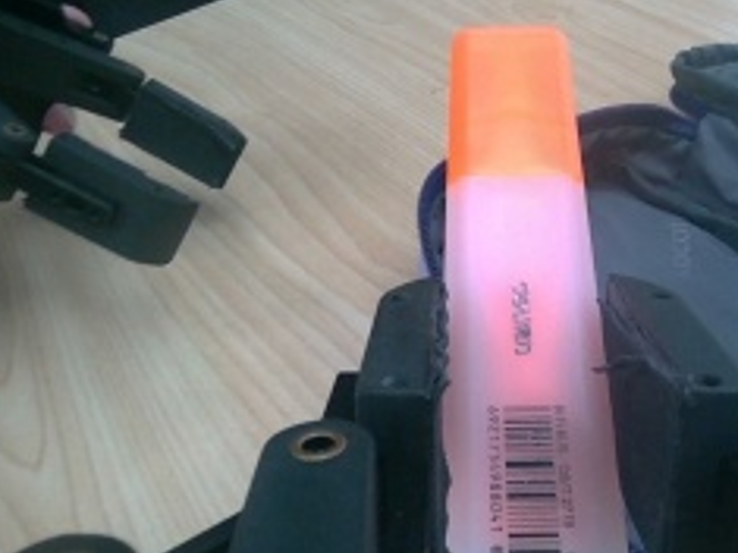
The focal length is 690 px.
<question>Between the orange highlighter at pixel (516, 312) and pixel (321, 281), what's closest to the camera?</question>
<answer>Comparing how far the orange highlighter at pixel (516, 312) and pixel (321, 281) are from the camera, the nearer is the orange highlighter at pixel (516, 312).</answer>
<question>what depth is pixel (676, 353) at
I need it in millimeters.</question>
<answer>The distance from the camera to pixel (676, 353) is 75 mm.</answer>
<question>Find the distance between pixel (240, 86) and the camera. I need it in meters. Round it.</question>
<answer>Pixel (240, 86) is at a depth of 0.36 m.</answer>
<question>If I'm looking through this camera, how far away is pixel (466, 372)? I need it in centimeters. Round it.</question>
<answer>In camera coordinates, pixel (466, 372) has a depth of 9 cm.</answer>
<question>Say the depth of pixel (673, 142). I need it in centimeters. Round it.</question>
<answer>From the lens, pixel (673, 142) is about 24 cm away.</answer>
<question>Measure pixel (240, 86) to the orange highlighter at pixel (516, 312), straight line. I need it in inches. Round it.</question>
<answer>Taking depth into account, pixel (240, 86) and the orange highlighter at pixel (516, 312) are 11 in apart.</answer>
